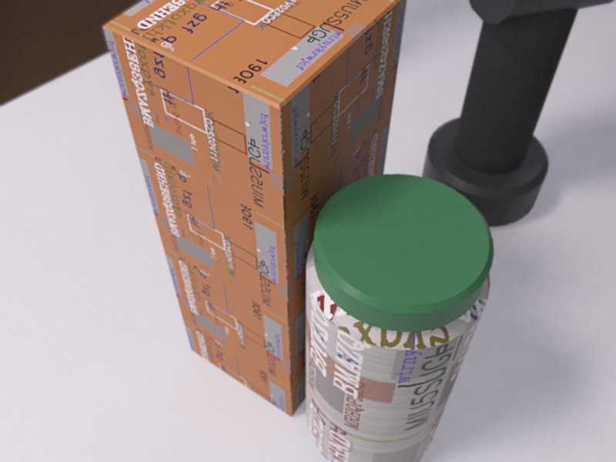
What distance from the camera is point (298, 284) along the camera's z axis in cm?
25.2

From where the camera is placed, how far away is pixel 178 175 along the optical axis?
0.236m

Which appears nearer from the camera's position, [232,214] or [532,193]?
[232,214]

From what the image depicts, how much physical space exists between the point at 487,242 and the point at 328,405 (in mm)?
101

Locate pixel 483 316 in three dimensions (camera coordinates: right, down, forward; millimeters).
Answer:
(101, 49, 373)

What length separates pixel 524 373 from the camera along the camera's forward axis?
13.80 inches

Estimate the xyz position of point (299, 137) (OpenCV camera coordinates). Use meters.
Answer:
(-0.002, -0.028, 0.195)

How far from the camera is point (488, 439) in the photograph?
0.328 metres

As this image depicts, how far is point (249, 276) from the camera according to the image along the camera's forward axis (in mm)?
255

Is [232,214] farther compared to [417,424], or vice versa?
[417,424]

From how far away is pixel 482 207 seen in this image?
397mm

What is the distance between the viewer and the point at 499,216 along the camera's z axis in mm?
403

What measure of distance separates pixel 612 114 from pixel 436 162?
173 millimetres

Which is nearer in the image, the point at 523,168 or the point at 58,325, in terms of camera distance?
the point at 58,325

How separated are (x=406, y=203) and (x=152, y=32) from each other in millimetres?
100

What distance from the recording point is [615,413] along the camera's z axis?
337 mm

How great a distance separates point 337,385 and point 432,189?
8.3cm
